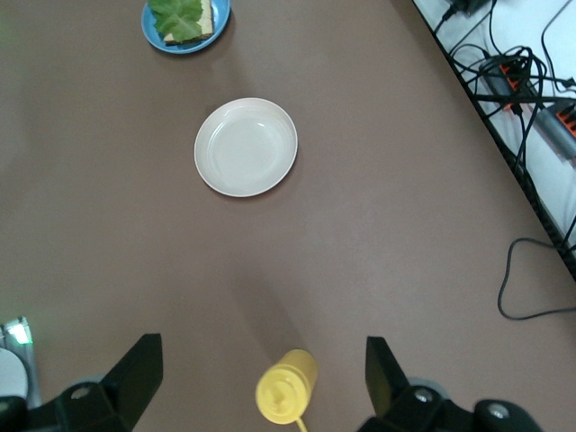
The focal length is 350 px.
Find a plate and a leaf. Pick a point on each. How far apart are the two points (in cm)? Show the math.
Plate: at (247, 141), depth ~ 66.9 cm
Leaf: at (176, 15), depth ~ 73.1 cm
Offset across the image ~ 32.3 cm
Depth offset = 73.1 - 66.9 = 6.2 cm
Straight-line distance = sqrt(offset across the image**2 + depth offset**2) = sqrt(32.3**2 + 6.2**2) = 32.9 cm
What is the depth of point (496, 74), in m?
0.614
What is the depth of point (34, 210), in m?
0.712
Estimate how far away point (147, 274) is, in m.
0.643
